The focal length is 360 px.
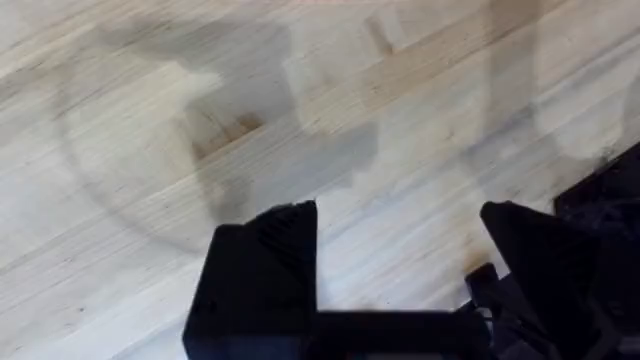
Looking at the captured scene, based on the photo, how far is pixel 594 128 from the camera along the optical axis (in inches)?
20.10

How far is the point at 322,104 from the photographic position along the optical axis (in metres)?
0.39

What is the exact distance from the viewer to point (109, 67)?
1.066 ft

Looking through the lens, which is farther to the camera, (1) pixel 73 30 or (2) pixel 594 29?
(2) pixel 594 29

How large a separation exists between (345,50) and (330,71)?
0.088ft

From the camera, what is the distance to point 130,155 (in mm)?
344

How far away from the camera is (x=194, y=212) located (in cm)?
37.6

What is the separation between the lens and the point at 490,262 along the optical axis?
1.688ft

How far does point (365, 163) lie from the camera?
421mm

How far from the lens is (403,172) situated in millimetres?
439

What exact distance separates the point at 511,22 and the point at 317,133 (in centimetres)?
27.0

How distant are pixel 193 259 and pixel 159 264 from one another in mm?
34

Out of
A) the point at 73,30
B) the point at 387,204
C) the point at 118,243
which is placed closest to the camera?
the point at 73,30

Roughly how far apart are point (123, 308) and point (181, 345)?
3.01 inches

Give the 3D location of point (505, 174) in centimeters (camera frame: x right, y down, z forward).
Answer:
(25.0, -1.2, 48.4)

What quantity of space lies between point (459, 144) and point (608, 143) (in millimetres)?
256

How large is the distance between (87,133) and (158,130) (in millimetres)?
61

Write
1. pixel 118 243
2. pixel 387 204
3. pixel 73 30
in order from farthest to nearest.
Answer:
pixel 387 204
pixel 118 243
pixel 73 30

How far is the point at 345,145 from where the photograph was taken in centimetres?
40.8

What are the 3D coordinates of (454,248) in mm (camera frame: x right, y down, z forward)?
(185, 87, 490)

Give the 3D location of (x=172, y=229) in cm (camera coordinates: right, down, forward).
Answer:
(-14.9, 4.7, 37.5)

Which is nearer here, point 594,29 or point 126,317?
point 126,317

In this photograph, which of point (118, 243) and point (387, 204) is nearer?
point (118, 243)
